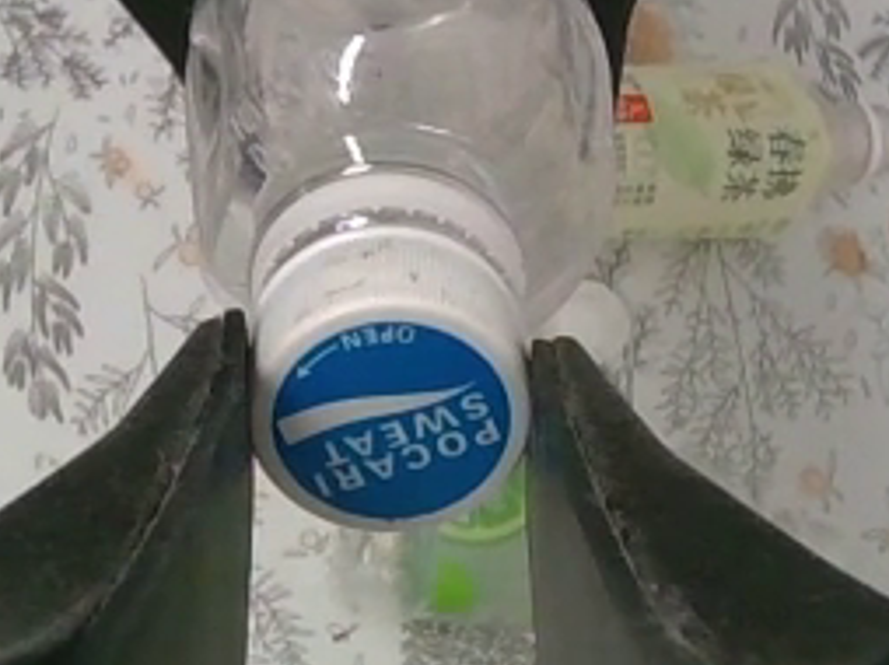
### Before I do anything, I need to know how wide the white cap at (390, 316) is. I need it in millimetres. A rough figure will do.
27

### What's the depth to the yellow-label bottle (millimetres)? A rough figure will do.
470

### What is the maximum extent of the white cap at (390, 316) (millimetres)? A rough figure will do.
38

